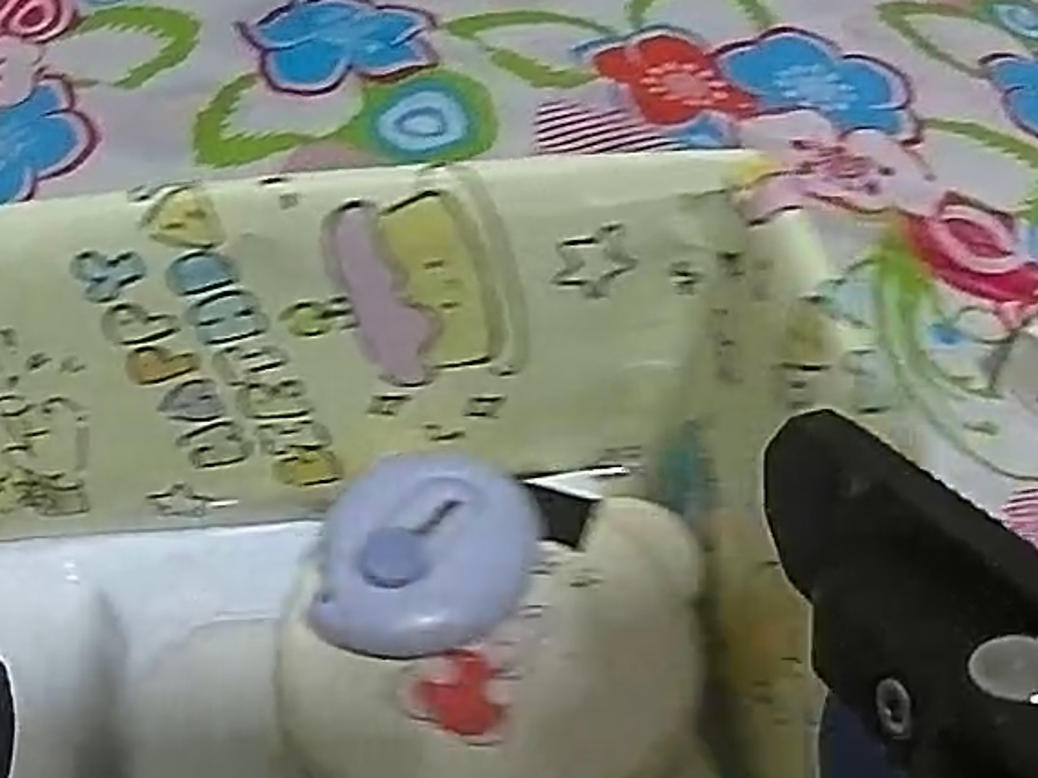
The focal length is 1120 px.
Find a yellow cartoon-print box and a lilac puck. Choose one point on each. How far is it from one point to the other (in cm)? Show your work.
Yellow cartoon-print box: at (217, 333), depth ~ 19.9 cm
Lilac puck: at (426, 535), depth ~ 19.3 cm
Offset in the image plane ~ 5.1 cm
Depth offset = 19.9 - 19.3 = 0.6 cm
Straight-line distance = sqrt(offset in the image plane**2 + depth offset**2) = sqrt(5.1**2 + 0.6**2) = 5.1 cm
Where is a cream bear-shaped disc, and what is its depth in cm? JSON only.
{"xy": [506, 717], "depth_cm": 17.8}
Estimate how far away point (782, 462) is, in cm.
10.4
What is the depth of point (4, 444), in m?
0.21
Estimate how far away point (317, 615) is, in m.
0.19
